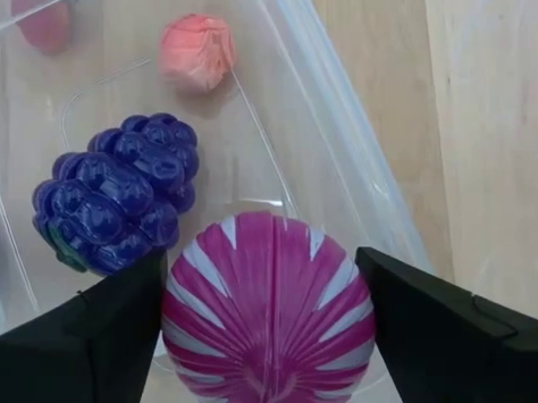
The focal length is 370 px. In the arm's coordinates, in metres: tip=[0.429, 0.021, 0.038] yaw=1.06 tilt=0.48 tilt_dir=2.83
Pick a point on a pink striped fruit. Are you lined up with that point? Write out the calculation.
Pink striped fruit: at (270, 318)
Going straight down, the gripper lands at: (260, 262)
Gap right in the picture ≈ 0.002 m
Gap up in the picture ≈ -0.010 m
Picture right, in the arm's axes = (cos(yaw), sin(yaw)) = (cos(1.06), sin(1.06)) = (0.489, 0.872)
Picture up, in the arm's axes = (-sin(yaw), cos(yaw)) = (-0.872, 0.489)
Move = gap right × picture right + gap up × picture up = 0.002 × (0.489, 0.872) + (-0.010) × (-0.872, 0.489) = (0.010, -0.003) m
Goal = tip + move = (0.429, 0.021) + (0.010, -0.003) = (0.439, 0.018) m
Distance to move = √(0.010² + (-0.003)²) = 0.010 m
Lined up (within 0.02 m)? 0.010 < 0.02, so yes
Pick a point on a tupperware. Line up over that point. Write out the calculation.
Tupperware: at (10, 103)
Going straight down, the gripper lands at: (260, 262)
Gap right in the picture ≈ -0.112 m
Gap up in the picture ≈ 0.068 m
Picture right, in the arm's axes = (cos(yaw), sin(yaw)) = (cos(1.06), sin(1.06)) = (0.489, 0.872)
Picture up, in the arm's axes = (-sin(yaw), cos(yaw)) = (-0.872, 0.489)
Move = gap right × picture right + gap up × picture up = -0.112 × (0.489, 0.872) + 0.068 × (-0.872, 0.489) = (-0.114, -0.064) m
Goal = tip + move = (0.429, 0.021) + (-0.114, -0.064) = (0.315, -0.043) m
Distance to move = √((-0.114)² + (-0.064)²) = 0.131 m
Lined up to begin with (within 0.02 m)? 0.131 ≥ 0.02, so no
